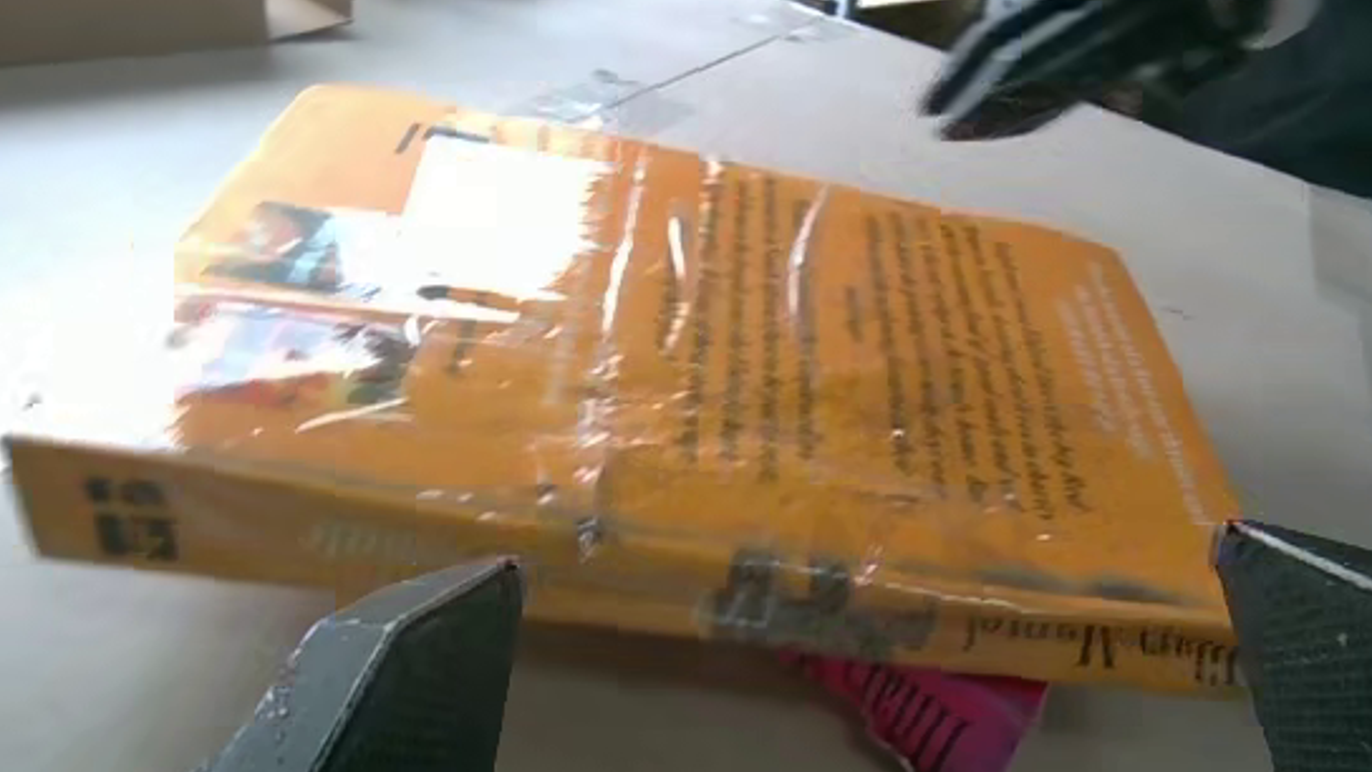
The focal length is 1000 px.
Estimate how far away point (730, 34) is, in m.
0.562
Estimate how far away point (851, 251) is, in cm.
24.9
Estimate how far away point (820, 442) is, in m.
0.191
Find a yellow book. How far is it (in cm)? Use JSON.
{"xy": [755, 404], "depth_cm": 19.5}
